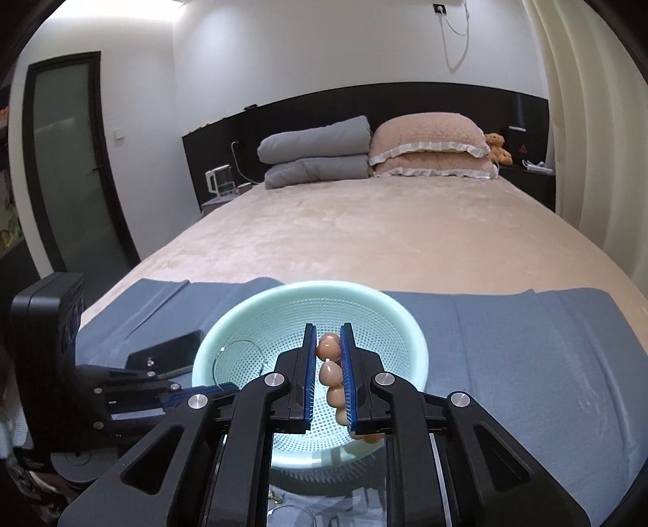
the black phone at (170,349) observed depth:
318 mm
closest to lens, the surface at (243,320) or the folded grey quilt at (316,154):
The surface at (243,320)
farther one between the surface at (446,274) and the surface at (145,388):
The surface at (446,274)
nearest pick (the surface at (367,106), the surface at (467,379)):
The surface at (467,379)
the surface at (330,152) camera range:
1208 mm
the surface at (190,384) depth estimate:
268 mm
